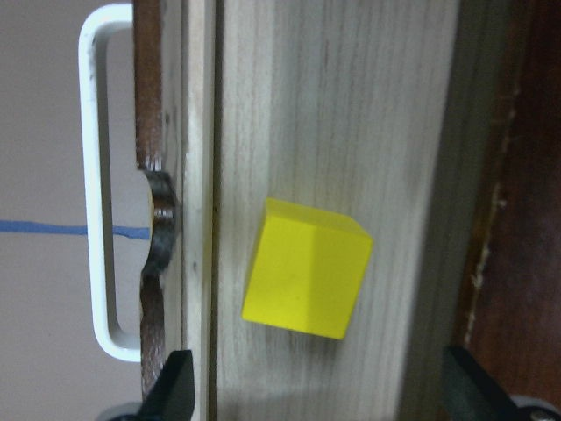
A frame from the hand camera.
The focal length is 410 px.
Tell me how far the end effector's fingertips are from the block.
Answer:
1.7 inches
